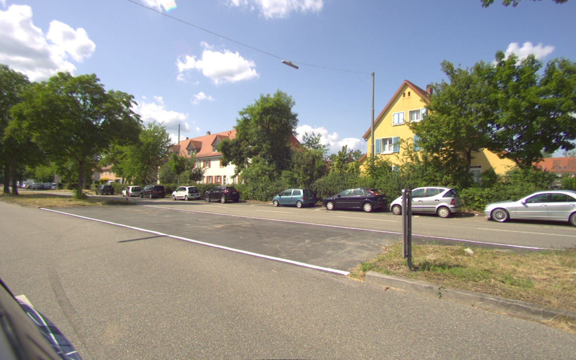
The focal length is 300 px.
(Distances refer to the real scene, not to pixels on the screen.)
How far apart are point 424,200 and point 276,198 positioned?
11.1m

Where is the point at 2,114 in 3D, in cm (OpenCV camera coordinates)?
(-2528, -566, 2695)

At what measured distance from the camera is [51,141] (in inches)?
839

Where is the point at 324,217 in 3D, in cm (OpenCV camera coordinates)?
(198, 181, 1442)

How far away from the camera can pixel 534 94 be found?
45.7 feet

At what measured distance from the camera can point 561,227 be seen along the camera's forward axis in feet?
39.4

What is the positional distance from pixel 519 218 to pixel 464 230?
5495 mm

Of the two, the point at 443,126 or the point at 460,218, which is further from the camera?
the point at 443,126

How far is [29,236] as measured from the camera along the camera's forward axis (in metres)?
8.39

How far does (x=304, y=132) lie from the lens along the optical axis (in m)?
26.7

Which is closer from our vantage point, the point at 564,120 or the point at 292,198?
the point at 564,120

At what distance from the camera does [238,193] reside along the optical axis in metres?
29.7

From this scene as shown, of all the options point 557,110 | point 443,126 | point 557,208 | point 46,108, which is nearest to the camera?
point 557,208

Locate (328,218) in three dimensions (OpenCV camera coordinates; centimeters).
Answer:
(211, 178, 1390)

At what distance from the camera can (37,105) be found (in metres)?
21.5

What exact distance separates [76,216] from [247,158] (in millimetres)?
18230

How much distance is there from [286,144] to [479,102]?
15823 mm

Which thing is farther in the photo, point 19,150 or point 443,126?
point 19,150

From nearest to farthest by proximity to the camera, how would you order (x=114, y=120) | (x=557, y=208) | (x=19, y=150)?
(x=557, y=208)
(x=114, y=120)
(x=19, y=150)

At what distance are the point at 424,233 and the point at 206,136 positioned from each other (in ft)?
188

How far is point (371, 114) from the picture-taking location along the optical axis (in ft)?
76.3

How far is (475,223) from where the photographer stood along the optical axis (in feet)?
42.5

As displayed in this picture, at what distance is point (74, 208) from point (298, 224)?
1580 cm
